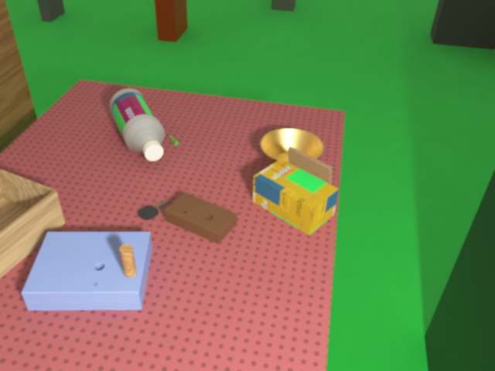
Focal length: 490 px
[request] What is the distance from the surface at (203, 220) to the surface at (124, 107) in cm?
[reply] 28.1
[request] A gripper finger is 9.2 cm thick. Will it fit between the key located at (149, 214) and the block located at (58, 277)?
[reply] No.
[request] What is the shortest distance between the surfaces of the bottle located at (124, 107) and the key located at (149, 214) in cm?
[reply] 8.4
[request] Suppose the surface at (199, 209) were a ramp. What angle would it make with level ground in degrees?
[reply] 0
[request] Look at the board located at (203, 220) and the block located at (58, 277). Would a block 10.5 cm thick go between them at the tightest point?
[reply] No.
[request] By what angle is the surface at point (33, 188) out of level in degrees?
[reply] 89
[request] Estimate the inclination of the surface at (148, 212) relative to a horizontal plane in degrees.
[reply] 1
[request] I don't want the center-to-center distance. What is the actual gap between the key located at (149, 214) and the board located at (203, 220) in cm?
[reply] 1.6
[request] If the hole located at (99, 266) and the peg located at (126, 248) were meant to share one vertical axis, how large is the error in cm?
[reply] 4.0
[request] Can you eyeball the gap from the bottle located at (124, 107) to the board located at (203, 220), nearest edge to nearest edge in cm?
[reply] 9.7
